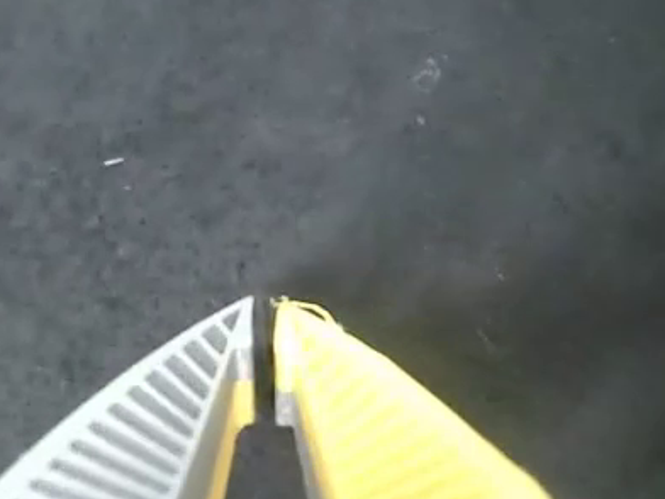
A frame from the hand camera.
> What is the depth value of the surface at <55, 299>, in cm?
13.2
> How far off is the surface at <628, 84> from the surface at <178, 221>, in cm?
7.9
> Determine whether the surface at <601, 78> is located at a distance greater than 7.1 cm from the camera.
Yep.
